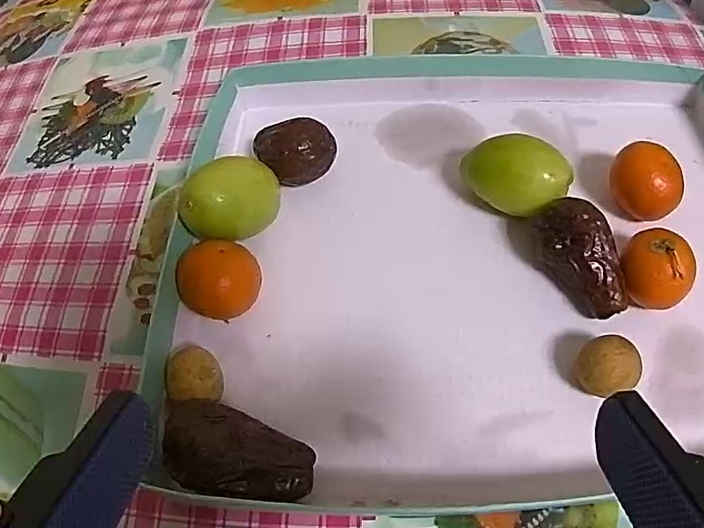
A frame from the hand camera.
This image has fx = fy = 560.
<question>Keeping the dark wrinkled date at pixel <572, 232> where it is, which way must the white tray at pixel <406, 339> be moved to reach it, right or left?</question>
<answer>Right.</answer>
<question>Measured from the camera's view, what's the offset of the dark wrinkled date at pixel <572, 232> from the green fruit at pixel <511, 170> in left/right, up/down and forward/back?</question>
<answer>Right: 2.2 cm, down: 2.8 cm and back: 1.8 cm.</answer>
<question>Is the width of the green fruit at pixel <511, 170> smaller than 9 cm? Answer yes or no.</question>
<answer>Yes.</answer>
<question>Up or down in the image: which way must the dark wrinkled date at pixel <572, 232> move to reach the white tray at pixel <406, 339>?</question>
<answer>Down.</answer>
